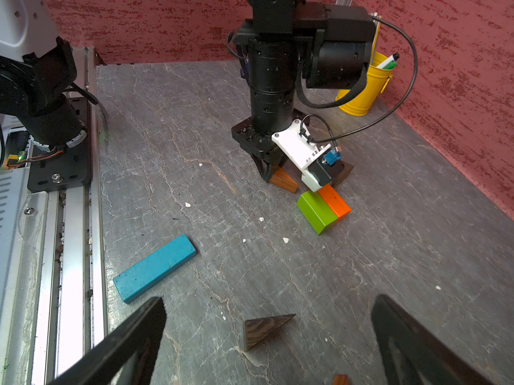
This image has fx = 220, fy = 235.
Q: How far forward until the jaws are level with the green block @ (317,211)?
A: Roughly 22.2 cm.
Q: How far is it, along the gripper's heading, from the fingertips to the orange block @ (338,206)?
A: Roughly 23.6 cm.
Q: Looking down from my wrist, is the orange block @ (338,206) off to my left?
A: No.
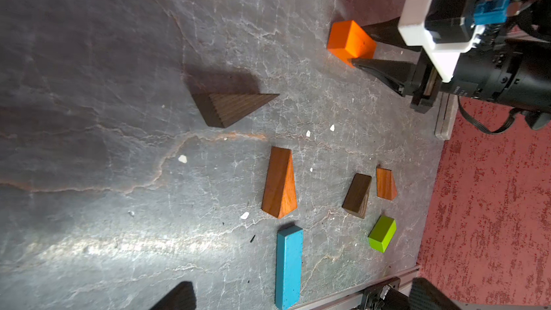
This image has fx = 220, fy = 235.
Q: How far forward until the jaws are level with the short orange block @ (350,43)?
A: Roughly 22.3 cm.
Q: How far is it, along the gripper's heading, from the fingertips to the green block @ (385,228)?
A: Roughly 27.5 cm.
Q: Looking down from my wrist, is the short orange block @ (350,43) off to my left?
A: No.
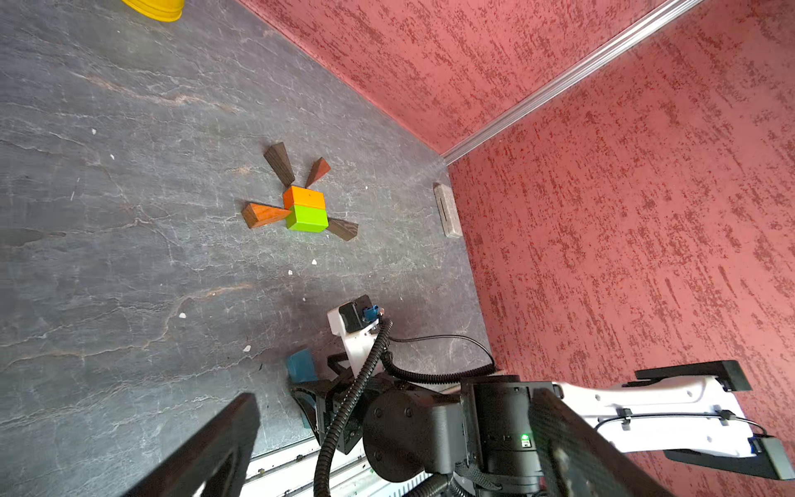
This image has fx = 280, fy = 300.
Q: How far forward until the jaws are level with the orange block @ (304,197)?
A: Roughly 38.1 cm.
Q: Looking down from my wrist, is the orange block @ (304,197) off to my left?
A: Yes.
